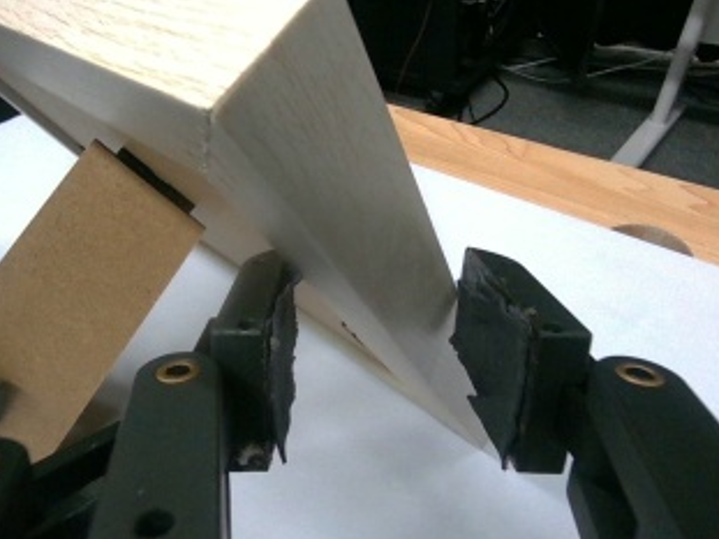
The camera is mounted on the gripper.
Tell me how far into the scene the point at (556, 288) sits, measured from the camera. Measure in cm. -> 27.0 centimeters
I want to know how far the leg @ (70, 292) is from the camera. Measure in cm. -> 15.9 centimeters
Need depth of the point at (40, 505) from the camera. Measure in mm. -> 57 millimeters
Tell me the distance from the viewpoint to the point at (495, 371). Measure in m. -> 0.087 meters
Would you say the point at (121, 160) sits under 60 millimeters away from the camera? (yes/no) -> no
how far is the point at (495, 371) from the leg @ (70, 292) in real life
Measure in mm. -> 138 millimeters
